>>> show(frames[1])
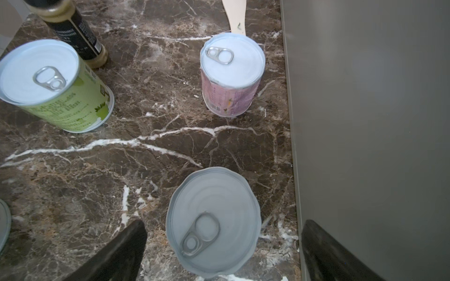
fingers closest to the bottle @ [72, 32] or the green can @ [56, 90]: the green can
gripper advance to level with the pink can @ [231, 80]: 4.7 in
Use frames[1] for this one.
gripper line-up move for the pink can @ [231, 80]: 0.5 in right, then 2.6 in up
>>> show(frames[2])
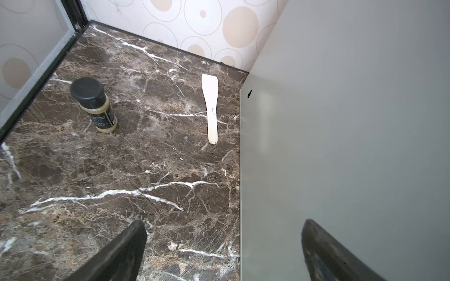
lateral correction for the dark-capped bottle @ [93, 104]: left
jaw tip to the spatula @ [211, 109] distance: 14.0 in
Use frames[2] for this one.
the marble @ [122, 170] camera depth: 11.8 in
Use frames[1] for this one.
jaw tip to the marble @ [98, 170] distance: 6.9 in
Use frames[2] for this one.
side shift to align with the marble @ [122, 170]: 7.4 in left
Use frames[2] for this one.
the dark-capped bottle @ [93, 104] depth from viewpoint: 9.6 in
